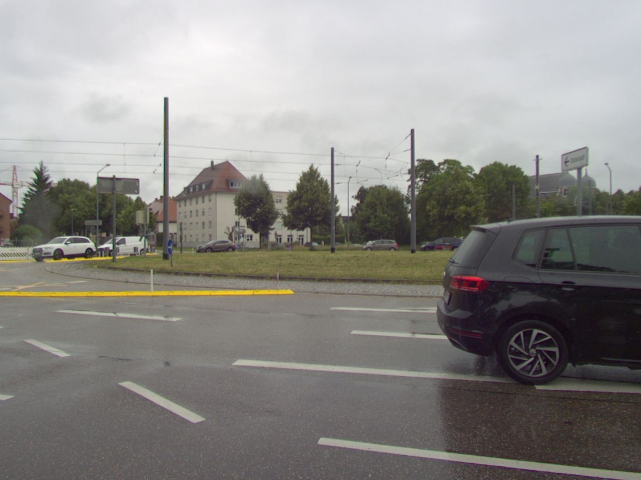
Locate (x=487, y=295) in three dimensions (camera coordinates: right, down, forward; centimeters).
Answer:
(154, 50, 512)

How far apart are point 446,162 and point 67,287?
7355cm

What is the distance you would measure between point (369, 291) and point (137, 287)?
20.0ft

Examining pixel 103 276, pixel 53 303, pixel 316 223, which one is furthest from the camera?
pixel 316 223

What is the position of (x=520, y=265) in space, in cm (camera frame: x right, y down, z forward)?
(186, 23, 518)

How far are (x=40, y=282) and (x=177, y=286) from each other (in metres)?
4.99

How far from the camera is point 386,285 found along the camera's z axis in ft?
43.1

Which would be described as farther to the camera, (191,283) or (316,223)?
(316,223)

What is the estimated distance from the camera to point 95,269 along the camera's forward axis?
20.0 metres

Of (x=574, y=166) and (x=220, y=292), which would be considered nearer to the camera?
(x=220, y=292)

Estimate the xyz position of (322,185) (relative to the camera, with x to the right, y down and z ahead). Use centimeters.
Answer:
(20, -752, 7542)

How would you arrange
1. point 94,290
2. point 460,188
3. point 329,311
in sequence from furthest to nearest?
point 460,188, point 94,290, point 329,311

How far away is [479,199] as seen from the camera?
239 ft

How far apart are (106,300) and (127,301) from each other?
1.55ft

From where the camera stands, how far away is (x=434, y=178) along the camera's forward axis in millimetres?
76287

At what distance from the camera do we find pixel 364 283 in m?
13.6

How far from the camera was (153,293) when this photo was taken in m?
11.9

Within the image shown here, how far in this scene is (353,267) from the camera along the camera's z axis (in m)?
17.3

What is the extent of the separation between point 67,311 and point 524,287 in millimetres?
8019

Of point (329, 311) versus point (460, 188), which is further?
point (460, 188)

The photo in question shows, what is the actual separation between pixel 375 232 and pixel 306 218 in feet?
33.2

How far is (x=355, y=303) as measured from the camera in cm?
1058

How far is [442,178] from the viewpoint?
76.1 metres
